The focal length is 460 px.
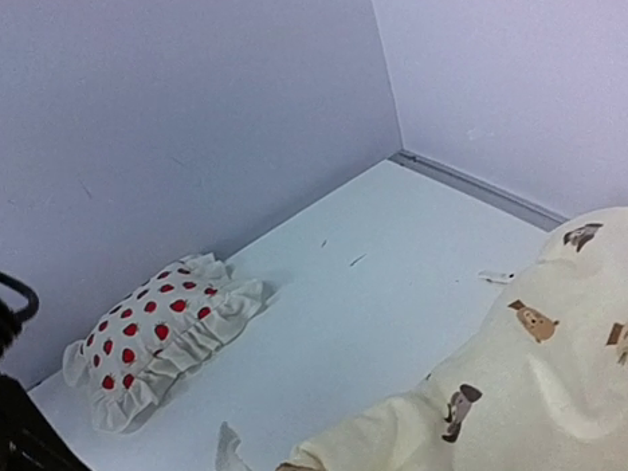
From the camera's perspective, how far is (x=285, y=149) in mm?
671

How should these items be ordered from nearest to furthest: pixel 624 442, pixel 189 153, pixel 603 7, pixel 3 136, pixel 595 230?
pixel 624 442 < pixel 595 230 < pixel 603 7 < pixel 3 136 < pixel 189 153

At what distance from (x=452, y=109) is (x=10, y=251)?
2.071 feet

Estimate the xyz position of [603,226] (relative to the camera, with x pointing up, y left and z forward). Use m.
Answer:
(0.009, -0.197, 0.272)

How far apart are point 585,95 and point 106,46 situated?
0.544 metres

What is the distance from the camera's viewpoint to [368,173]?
733 millimetres

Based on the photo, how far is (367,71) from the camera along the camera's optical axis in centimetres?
69.8

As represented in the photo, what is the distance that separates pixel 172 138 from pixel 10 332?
0.496 metres

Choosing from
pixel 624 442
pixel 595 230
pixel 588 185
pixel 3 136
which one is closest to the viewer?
pixel 624 442

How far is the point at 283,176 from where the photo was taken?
688 millimetres

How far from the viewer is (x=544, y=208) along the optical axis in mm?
572

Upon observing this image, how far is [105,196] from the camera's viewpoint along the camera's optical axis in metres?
0.540

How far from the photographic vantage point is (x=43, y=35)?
42.2 centimetres

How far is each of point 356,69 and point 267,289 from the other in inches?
14.36

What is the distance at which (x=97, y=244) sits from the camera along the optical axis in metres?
0.556

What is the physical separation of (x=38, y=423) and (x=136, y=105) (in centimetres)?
44.3

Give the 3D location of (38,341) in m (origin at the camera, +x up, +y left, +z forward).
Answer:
(-0.143, 0.383, 0.549)

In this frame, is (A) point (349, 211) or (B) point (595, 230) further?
(A) point (349, 211)

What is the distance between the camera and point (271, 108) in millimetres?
630

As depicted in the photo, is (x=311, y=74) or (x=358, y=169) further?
(x=358, y=169)

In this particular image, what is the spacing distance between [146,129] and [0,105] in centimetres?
18.6

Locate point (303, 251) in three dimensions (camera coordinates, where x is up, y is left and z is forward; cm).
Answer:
(-2.2, 1.4, 62.2)

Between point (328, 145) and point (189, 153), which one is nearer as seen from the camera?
point (189, 153)
